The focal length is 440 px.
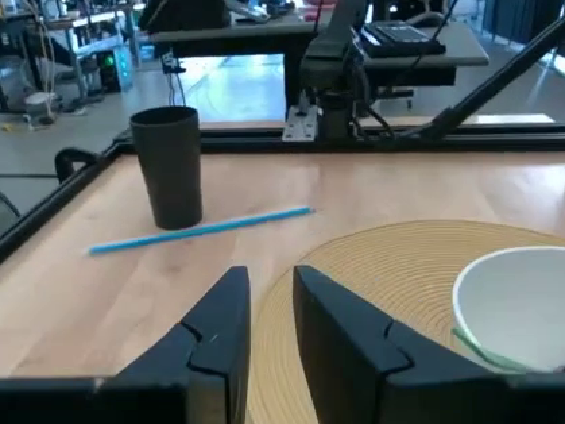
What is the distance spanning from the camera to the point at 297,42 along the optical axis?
1007 mm

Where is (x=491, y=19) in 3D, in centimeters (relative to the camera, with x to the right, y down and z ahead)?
(195.3, -181.7, 433.8)

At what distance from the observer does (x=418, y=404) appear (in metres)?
0.052

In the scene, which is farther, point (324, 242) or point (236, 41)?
point (236, 41)

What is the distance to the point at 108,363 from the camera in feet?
1.087

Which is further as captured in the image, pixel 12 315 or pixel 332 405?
pixel 12 315

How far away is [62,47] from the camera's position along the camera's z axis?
442.1cm

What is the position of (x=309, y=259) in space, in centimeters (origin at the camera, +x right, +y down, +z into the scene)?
(2.5, 4.8, 44.4)

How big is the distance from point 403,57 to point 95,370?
2.905 ft

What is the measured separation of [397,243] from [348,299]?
393 mm

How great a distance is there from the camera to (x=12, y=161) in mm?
3029

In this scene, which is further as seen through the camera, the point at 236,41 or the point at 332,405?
the point at 236,41

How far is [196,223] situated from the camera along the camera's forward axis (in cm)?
51.7

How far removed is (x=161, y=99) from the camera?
14.030 feet

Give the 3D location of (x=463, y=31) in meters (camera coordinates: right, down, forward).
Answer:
(0.453, -0.457, 1.158)

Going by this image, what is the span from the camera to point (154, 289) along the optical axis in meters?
0.410

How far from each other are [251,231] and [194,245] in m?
0.066

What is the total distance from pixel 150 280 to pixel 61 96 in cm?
460.1

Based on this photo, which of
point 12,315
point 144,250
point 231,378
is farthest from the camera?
point 144,250

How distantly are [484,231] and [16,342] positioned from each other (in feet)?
1.514

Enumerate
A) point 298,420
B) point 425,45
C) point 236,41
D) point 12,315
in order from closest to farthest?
1. point 298,420
2. point 12,315
3. point 425,45
4. point 236,41

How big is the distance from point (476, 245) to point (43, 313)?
16.63 inches

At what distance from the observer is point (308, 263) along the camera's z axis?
17.31 inches
